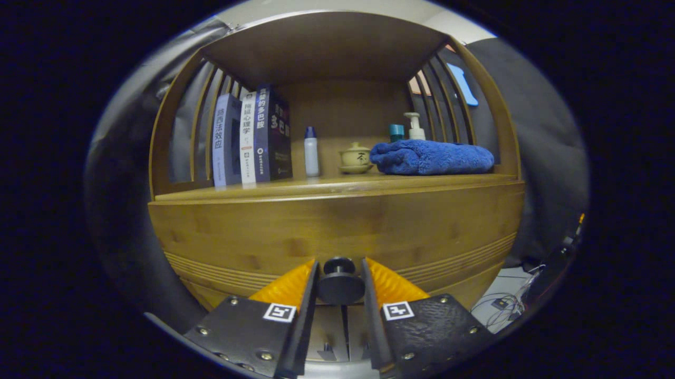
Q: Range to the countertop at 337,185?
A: Around 14.2 cm.
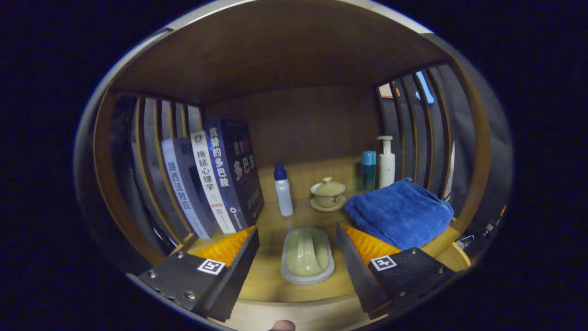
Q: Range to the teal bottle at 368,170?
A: Around 34.9 cm.
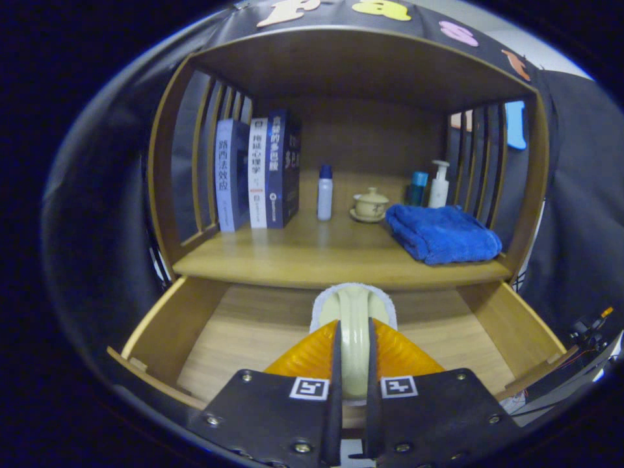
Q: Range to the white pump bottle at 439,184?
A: Around 43.8 cm.
